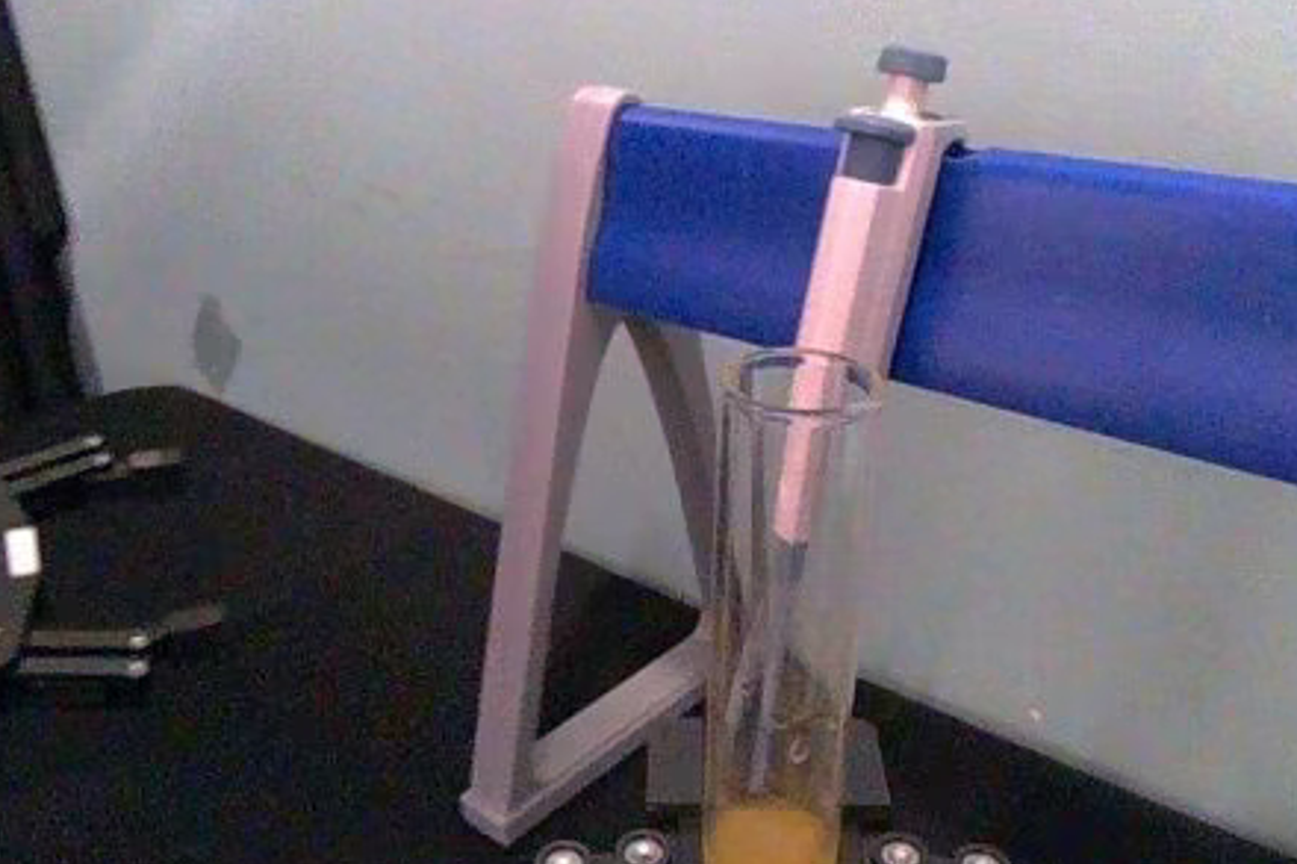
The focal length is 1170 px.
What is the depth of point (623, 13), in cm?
51.5
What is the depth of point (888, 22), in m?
0.435
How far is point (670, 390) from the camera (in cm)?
46.4
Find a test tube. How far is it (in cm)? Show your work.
Location: (806, 505)
Opposite edges: (711, 664), (852, 674)
Size in pixels = sqrt((852 - 711)^2 + (674 - 664)^2) = 141 px
Actual size: about 1.5 cm
Depth = focal length * actual size / size in pixels = 1170 * 1.5 / 141 = 12.4 cm
